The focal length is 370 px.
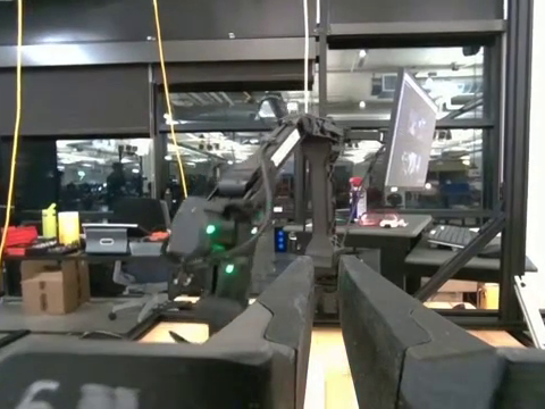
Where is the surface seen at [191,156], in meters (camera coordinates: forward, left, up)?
(3.656, 0.790, 0.473)

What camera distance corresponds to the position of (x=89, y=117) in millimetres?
3279

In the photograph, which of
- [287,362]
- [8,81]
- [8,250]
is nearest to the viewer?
[287,362]

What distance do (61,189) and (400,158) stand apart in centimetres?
342.3

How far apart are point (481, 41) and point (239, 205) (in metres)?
3.31

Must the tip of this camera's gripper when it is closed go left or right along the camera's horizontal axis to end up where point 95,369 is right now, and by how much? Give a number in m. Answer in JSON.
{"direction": "left", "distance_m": 0.033}

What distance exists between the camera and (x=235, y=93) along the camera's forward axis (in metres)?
3.47

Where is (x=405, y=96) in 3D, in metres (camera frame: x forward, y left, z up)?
(1.181, -0.437, 0.354)

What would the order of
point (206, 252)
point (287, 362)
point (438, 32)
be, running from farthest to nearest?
point (438, 32) > point (206, 252) > point (287, 362)

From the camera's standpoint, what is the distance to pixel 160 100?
3329 mm

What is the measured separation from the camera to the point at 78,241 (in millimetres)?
2155

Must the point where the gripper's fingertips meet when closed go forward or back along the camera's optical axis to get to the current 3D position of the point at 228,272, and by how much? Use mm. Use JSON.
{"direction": "forward", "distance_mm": 391}

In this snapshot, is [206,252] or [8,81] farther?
[8,81]

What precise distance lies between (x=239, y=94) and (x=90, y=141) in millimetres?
1482

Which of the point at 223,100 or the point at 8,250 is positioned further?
the point at 223,100

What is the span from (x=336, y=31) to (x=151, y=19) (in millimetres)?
1552

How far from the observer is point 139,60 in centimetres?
317.8

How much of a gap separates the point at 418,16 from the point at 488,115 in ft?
3.94

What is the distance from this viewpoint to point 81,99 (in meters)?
3.27

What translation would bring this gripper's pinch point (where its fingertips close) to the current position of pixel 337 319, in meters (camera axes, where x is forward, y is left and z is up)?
(0.652, -0.122, -0.221)

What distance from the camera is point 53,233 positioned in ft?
7.37

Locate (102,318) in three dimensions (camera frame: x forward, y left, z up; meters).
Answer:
(2.965, 1.345, -0.908)

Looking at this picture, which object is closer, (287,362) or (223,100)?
(287,362)

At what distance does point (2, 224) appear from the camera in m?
1.98

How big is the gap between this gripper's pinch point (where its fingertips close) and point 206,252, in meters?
0.39

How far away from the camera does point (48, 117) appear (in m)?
3.29

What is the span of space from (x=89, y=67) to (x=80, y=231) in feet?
5.77
